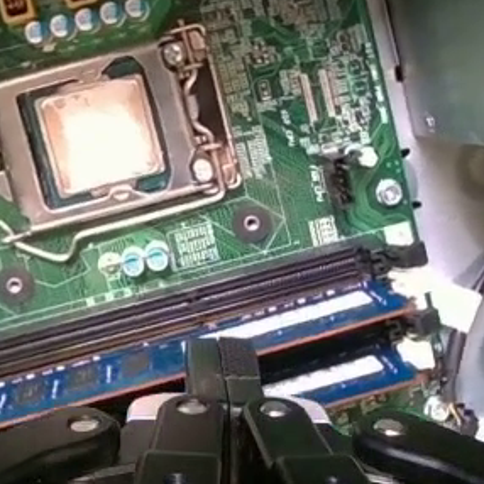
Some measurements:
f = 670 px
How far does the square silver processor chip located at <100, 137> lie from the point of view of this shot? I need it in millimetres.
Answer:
196 millimetres
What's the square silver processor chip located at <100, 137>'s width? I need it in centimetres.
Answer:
3.3 centimetres
